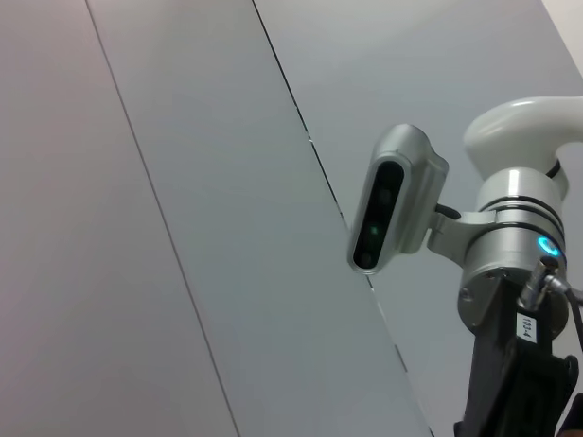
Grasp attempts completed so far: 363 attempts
[request] Which of these two is further from the camera: the spot at [136, 188], the grey panelled wall at [226, 180]?
[reply] The grey panelled wall at [226, 180]
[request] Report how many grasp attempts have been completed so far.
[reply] 363 attempts
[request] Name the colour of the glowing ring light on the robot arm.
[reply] blue
[request] How far does the spot at [346, 330] lie from the point of view of this shot? [cm]
[reply] 87.8 centimeters
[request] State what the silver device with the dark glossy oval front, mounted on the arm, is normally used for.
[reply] capturing images
[request] Does the spot at [146, 77] fall at a range of less than 140 centimeters from the camera? Yes or no?
[reply] Yes
[request] From where this photo was taken, how far away is the spot at [108, 414]? [cm]
[reply] 50.7 centimeters
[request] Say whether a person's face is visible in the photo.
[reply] no
